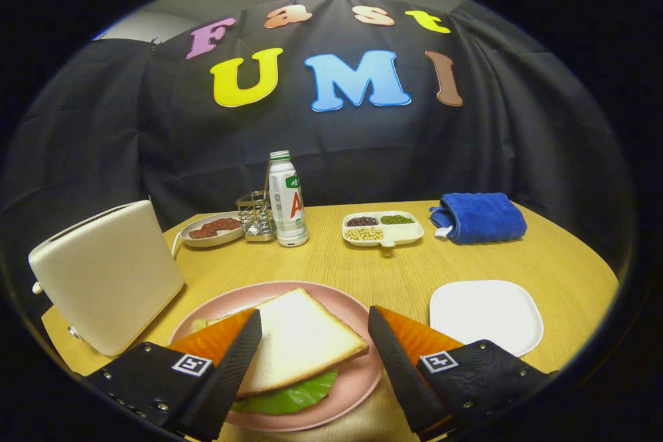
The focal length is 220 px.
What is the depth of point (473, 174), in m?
0.659
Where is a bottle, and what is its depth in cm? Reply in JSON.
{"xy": [287, 201], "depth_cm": 40.3}
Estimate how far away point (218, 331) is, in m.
0.104
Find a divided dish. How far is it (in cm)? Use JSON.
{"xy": [383, 229], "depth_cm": 43.1}
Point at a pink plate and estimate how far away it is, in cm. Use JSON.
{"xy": [350, 384], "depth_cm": 12.7}
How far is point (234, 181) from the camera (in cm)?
79.2
